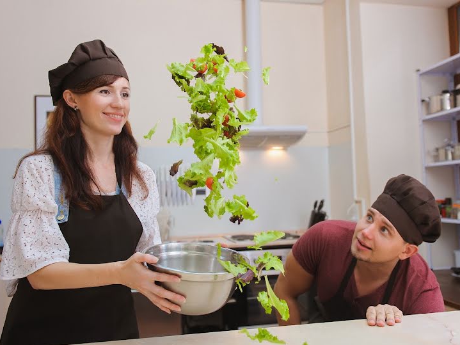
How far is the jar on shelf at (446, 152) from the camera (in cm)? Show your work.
Edges: (436, 152), (453, 152)
Real size: about 11.9 cm
Apparent size = 453 - 436 = 17 px
Focal length: about 400 px
Depth = focal length * real size / apparent size = 400 * 11.9 / 17 = 280.0 cm
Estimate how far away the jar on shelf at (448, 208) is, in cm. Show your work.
Edges: (447, 197), (447, 217)
Real size: about 14.0 cm
Apparent size = 217 - 197 = 20 px
Depth = focal length * real size / apparent size = 400 * 14.0 / 20 = 280.0 cm
